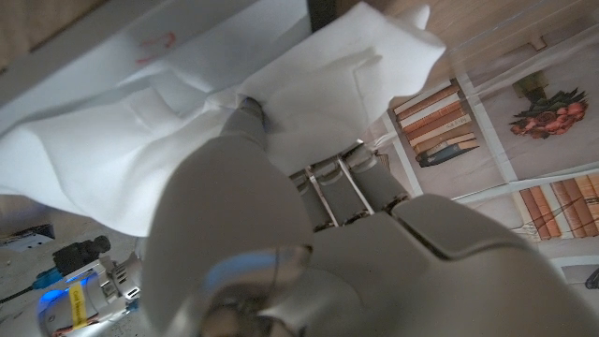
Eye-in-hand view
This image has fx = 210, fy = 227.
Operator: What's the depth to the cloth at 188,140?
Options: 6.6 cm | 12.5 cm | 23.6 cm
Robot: 12.5 cm
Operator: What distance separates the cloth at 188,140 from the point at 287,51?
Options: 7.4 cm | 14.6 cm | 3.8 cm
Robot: 7.4 cm
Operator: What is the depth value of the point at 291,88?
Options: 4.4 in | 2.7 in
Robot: 4.4 in
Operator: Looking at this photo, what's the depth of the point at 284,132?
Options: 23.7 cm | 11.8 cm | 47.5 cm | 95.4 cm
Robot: 11.8 cm
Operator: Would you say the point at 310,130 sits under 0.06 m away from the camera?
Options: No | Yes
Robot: No
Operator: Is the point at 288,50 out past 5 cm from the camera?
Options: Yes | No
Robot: Yes
